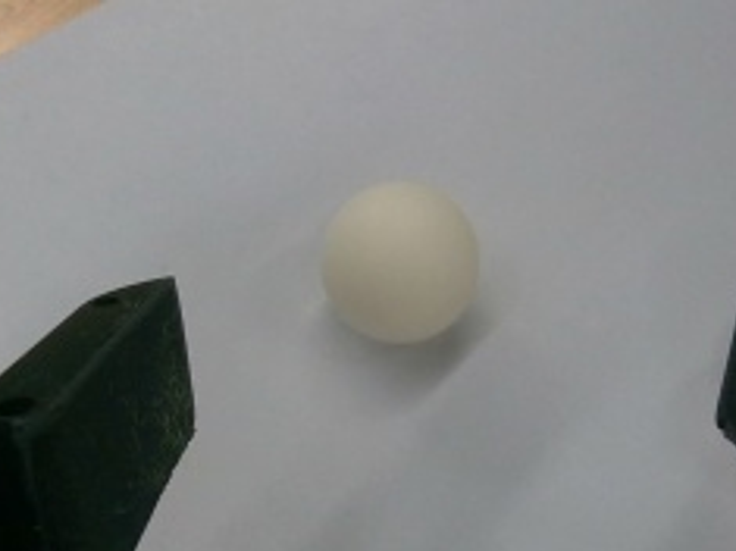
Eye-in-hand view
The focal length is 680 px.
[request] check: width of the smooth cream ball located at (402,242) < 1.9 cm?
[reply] no
